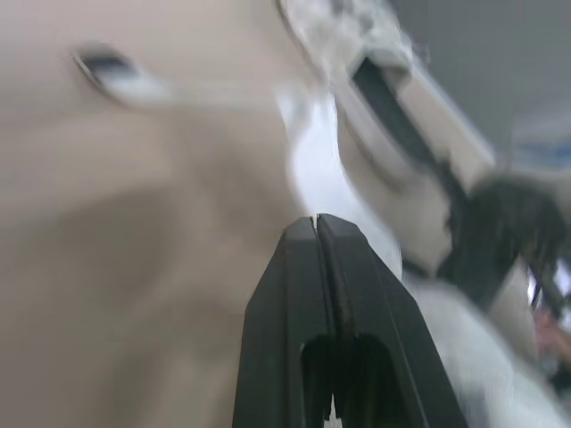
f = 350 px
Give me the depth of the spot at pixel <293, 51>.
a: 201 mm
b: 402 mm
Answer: b
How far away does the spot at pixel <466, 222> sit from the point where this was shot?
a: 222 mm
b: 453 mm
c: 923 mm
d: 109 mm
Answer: a
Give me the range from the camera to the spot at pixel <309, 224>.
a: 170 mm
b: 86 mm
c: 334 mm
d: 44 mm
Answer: b
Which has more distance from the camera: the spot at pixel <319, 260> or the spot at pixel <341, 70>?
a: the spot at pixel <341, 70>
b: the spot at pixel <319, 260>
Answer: a
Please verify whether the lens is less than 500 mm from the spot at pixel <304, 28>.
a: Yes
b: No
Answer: a
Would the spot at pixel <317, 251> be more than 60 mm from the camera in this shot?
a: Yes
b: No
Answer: a
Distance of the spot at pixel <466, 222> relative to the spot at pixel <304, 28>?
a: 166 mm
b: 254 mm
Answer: b
